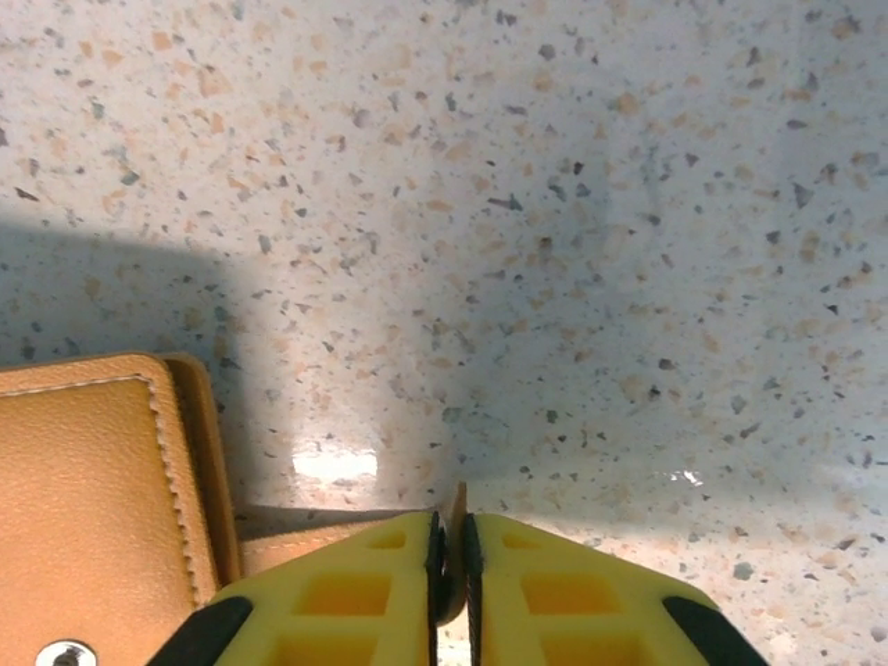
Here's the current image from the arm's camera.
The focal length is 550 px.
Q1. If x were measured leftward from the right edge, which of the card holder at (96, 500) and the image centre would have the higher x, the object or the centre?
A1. the object

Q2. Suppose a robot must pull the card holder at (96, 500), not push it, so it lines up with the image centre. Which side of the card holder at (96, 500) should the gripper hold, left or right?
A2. right

